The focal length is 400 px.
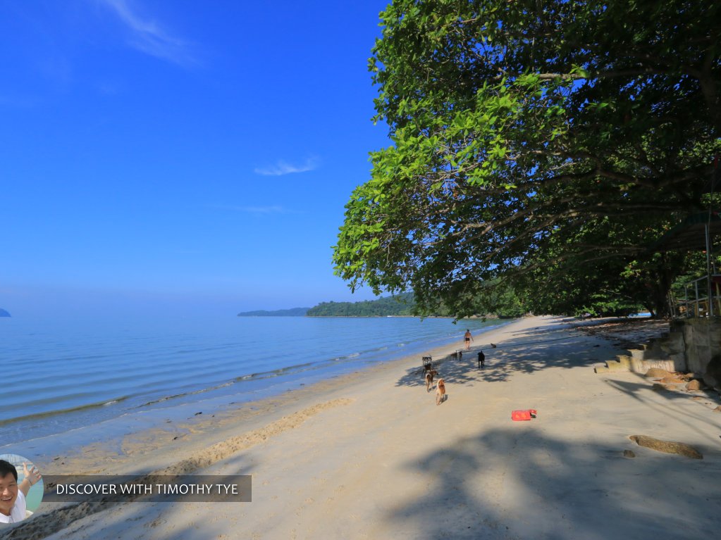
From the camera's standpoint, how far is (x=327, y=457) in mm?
7386

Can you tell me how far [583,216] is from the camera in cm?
1253

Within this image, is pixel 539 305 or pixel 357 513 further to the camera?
pixel 539 305

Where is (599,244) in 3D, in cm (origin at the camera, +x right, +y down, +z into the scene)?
(896, -95, 1490)

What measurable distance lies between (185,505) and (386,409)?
6.37 meters

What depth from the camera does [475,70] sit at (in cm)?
1111

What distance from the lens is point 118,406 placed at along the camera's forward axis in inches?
682

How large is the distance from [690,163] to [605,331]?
19084mm

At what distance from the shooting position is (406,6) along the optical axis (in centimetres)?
964

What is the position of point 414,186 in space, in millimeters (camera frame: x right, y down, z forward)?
(1273, -1970, 9423)

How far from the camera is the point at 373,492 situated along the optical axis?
214 inches

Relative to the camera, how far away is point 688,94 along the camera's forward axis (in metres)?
10.6

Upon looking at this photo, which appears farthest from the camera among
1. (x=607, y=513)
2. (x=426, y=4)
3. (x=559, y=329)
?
(x=559, y=329)

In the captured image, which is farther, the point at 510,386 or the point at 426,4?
the point at 510,386

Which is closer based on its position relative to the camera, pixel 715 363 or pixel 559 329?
pixel 715 363

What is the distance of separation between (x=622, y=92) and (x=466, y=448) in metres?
9.43

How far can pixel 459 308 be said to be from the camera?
53.7 ft

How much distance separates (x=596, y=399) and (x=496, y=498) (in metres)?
5.72

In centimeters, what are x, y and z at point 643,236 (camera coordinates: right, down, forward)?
(1305, -152, 1830)

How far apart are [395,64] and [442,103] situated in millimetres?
1666

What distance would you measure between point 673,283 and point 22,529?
4138cm

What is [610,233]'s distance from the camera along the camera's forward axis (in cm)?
1646

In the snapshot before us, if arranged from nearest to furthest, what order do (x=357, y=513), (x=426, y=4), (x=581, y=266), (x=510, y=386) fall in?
(x=357, y=513), (x=426, y=4), (x=510, y=386), (x=581, y=266)
